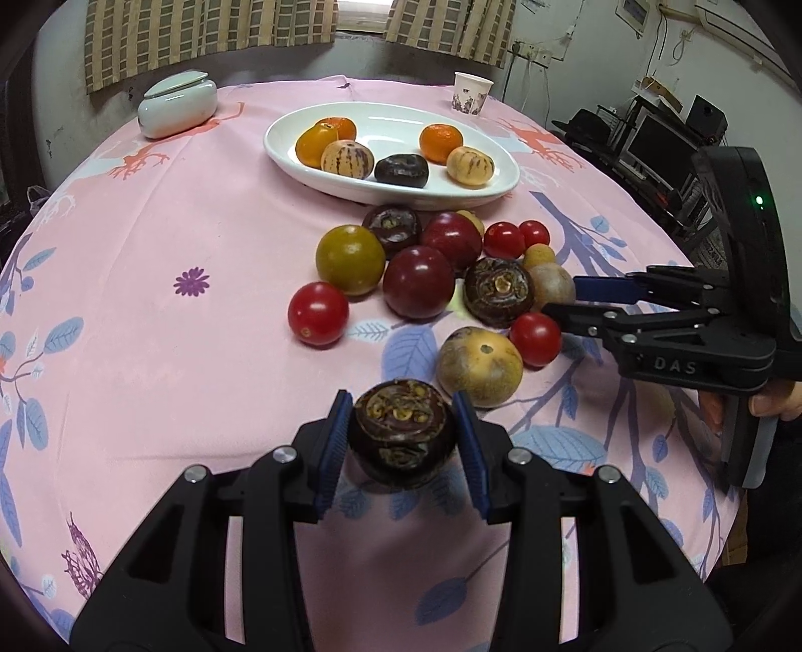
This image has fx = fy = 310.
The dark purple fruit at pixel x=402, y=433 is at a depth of 10.0 centimetres.
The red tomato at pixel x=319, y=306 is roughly 2.9 centimetres across.
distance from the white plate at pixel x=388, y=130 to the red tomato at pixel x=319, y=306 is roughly 29.9 centimetres
